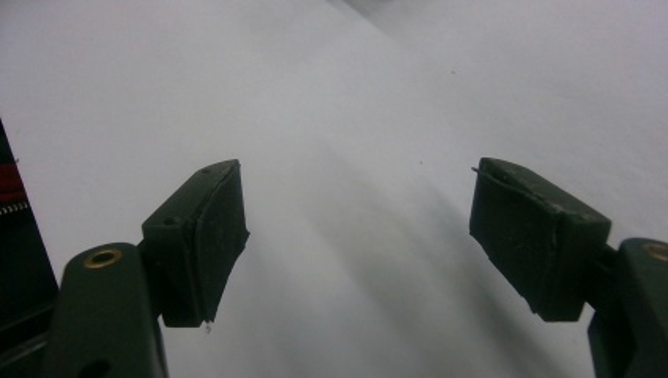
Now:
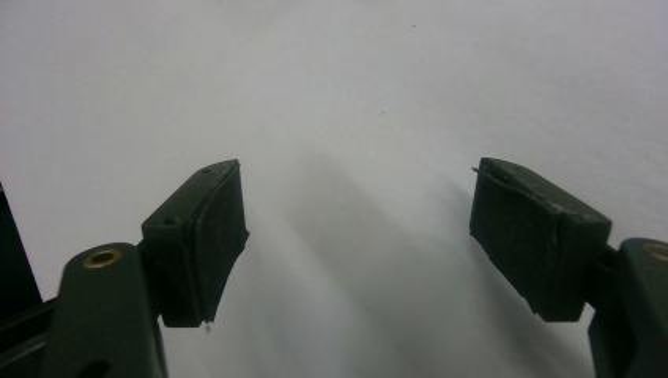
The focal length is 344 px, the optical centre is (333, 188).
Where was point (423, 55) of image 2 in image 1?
[461, 104]
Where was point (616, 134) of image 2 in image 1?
[658, 203]
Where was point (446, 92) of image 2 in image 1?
[485, 144]
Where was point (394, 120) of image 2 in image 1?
[432, 170]
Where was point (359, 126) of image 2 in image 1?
[396, 174]
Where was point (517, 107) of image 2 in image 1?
[556, 167]
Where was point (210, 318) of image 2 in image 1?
on the gripper
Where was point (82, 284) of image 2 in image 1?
on the gripper
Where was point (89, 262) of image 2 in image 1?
on the gripper
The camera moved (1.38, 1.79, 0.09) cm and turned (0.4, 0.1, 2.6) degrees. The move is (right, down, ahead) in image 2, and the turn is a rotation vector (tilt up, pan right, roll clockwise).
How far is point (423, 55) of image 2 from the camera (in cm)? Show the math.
Same point in image 1: (461, 104)
Lens distortion: small
With the camera's turn undone = (461, 104) rotated by (-0.4, -0.1, -2.6) degrees = (456, 101)
Shift in y = 101 - 55 = 46 px
Pixels from centre = 101 - 188 = -87 px
Depth = (focal length × move down - pixels from centre × move ahead) / shift = (344 × 1.79 - (-87) × 0.09) / 46 = (615.76 - (-7.83)) / 46 = 623.59 / 46 = 13.6 cm
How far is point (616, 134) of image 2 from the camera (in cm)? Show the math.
Same point in image 1: (658, 203)
Lens distortion: small
With the camera's turn undone = (658, 203) rotated by (-0.4, -0.1, -2.6) degrees = (657, 191)
Shift in y = 191 - 134 = 57 px
Pixels from centre = 191 - 188 = 3 px
Depth = (focal length × move down - pixels from centre × move ahead) / shift = (344 × 1.79 - 3 × 0.09) / 57 = (615.76 - 0.27) / 57 = 615.49 / 57 = 10.8 cm
